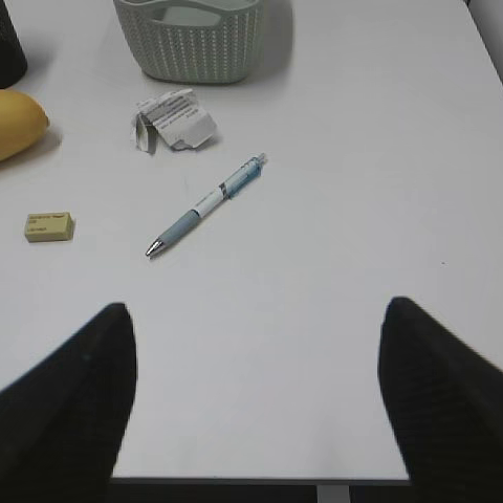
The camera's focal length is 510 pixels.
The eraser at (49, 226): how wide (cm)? 2.3 cm
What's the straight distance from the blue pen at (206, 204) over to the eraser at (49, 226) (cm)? 12.3 cm
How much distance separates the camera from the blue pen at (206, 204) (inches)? 16.7 in
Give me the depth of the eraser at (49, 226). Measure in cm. 40.3 cm
